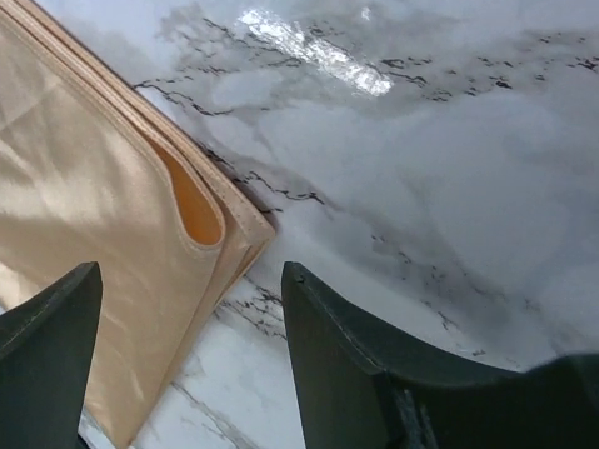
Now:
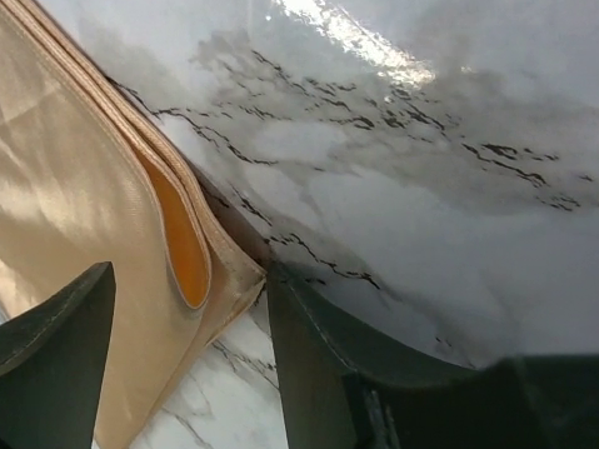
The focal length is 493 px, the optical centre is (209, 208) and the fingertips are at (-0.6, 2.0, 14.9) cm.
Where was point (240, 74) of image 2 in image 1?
[196, 40]
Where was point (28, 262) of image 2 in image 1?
[31, 260]
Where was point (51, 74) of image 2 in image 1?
[52, 70]
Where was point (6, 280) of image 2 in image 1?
[9, 283]
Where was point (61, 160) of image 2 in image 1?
[63, 152]
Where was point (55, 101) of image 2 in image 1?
[56, 96]
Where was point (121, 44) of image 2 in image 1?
[98, 33]
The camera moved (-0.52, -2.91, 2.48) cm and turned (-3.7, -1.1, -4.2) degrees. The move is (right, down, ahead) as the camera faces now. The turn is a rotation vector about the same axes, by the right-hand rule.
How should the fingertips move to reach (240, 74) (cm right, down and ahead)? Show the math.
Same point in image 1: (196, 40)
Lens distortion: small
With the camera's turn undone = (196, 40) rotated by (3.7, 1.1, 4.2) degrees = (219, 3)
Shift in y = 3 - 74 = -71 px
Pixels from centre = 3 - 208 = -205 px
Depth = (focal length · move down - pixels from centre · move ahead) / shift = (493 · (-2.91) - (-205) · 2.48) / (-71) = (-1434.63 - (-508.4)) / (-71) = -926.23 / (-71) = 13.0 cm
Right of the camera = (x - centre x) · depth / focal length = (240 - 209) · 13.0 / 493 = 0.8 cm
Down from the camera = (y - centre y) · depth / focal length = (74 - 208) · 13.0 / 493 = -3.5 cm
From the fingertips = (right, down, depth) - fingertips = (0.8, -3.5, 13.0) - (-0.6, 2.0, 14.9) = (1.4, -5.5, -1.9) cm
Is that point where the fingertips would close? no
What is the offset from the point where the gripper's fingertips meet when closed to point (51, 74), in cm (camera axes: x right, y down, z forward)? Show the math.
Same point in image 1: (52, 70)
Lens distortion: small
With the camera's turn undone = (52, 70) rotated by (3.7, 1.1, 4.2) degrees = (71, 25)
Shift in y = 25 - 74 = -49 px
Pixels from centre = 25 - 208 = -183 px
Depth = (focal length · move down - pixels from centre · move ahead) / shift = (493 · (-2.91) - (-183) · 2.48) / (-49) = (-1434.63 - (-453.84)) / (-49) = -980.79 / (-49) = 20.0 cm
Right of the camera = (x - centre x) · depth / focal length = (51 - 209) · 20.0 / 493 = -6.4 cm
Down from the camera = (y - centre y) · depth / focal length = (74 - 208) · 20.0 / 493 = -5.4 cm
From the fingertips = (right, down, depth) - fingertips = (-6.4, -5.4, 20.0) - (-0.6, 2.0, 14.9) = (-5.8, -7.4, 5.1) cm
Is that point where the fingertips would close? no
